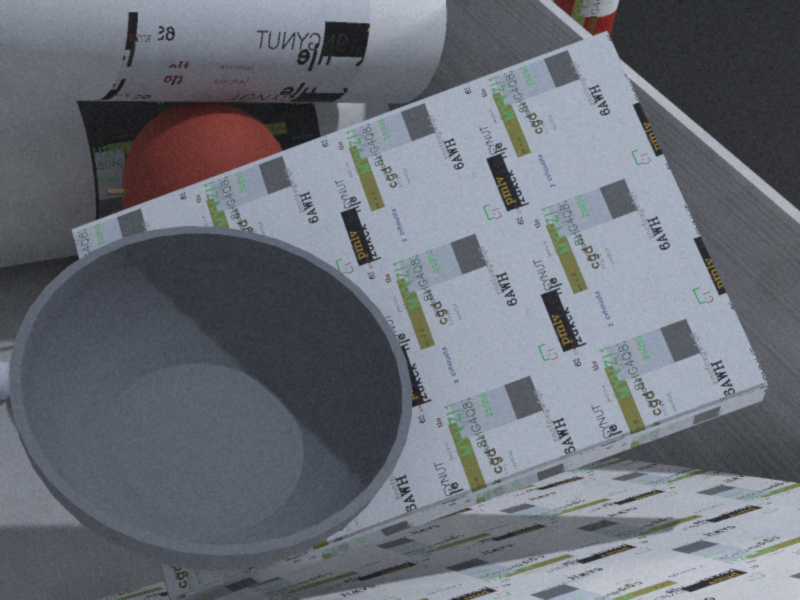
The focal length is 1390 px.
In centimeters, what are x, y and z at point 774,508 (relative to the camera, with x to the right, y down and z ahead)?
(11.9, 6.6, 44.2)

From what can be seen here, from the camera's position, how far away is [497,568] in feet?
1.396

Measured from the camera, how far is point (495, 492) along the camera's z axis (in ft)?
1.408

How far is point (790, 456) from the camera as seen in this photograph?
514 millimetres

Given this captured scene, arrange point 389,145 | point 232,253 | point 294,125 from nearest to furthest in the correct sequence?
point 232,253, point 389,145, point 294,125

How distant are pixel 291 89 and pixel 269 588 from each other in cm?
23.8

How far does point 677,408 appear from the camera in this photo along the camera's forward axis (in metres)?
0.418

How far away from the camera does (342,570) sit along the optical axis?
17.90 inches

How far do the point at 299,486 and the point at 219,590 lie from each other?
0.044 metres

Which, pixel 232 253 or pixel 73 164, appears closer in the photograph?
pixel 232 253

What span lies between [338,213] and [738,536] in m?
0.162

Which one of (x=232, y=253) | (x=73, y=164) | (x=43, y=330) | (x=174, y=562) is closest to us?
(x=174, y=562)

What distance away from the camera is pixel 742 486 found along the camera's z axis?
1.572ft

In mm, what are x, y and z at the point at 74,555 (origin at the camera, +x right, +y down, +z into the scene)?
(-126, 99, 537)

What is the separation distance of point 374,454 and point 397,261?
0.072 m

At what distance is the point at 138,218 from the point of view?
0.467 meters

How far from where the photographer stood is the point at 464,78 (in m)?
0.674

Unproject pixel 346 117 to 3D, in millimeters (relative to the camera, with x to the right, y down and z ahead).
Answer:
(-27, -91, 690)

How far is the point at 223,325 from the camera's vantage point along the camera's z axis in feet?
1.441

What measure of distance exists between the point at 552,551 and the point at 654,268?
0.094 m

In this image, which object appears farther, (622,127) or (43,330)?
(622,127)

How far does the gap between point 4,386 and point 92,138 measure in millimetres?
122

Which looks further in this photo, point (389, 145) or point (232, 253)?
point (389, 145)
